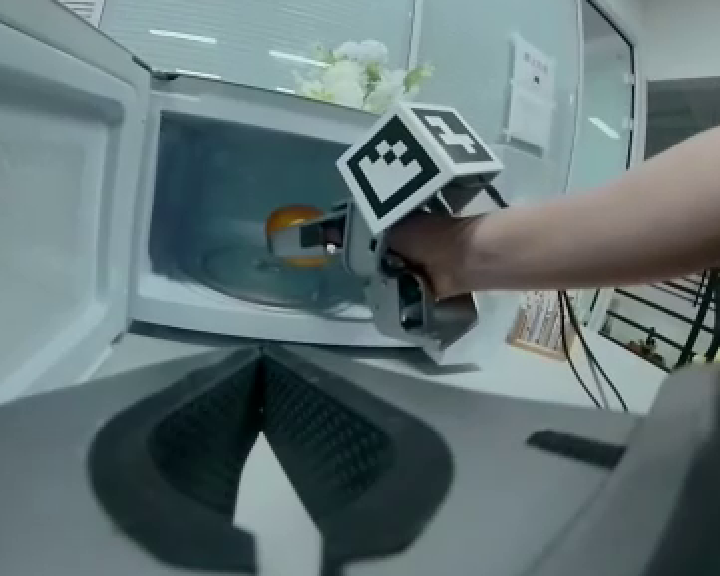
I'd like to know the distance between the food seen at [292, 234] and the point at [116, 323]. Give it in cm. 17.7
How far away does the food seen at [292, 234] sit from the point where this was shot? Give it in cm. 25.7
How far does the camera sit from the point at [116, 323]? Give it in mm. 210
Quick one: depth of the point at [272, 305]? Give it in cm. 30.7
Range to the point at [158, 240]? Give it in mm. 344
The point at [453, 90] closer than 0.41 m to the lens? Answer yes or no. No.
